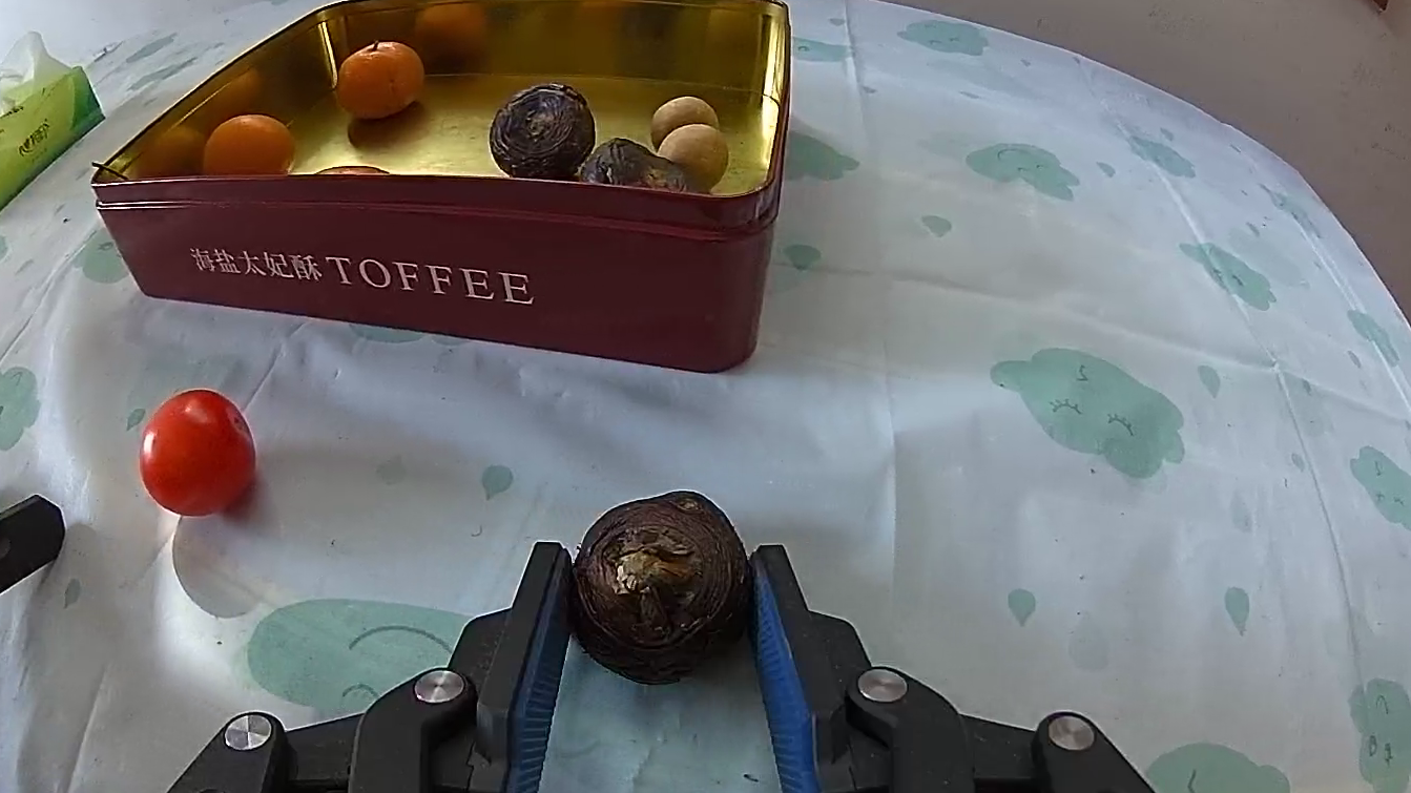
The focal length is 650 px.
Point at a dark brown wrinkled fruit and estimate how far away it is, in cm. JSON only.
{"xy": [663, 584], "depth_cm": 10.6}
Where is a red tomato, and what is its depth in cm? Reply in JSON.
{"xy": [196, 441], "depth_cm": 12.1}
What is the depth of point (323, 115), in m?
0.27
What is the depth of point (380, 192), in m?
0.14
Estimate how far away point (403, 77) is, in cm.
24.9
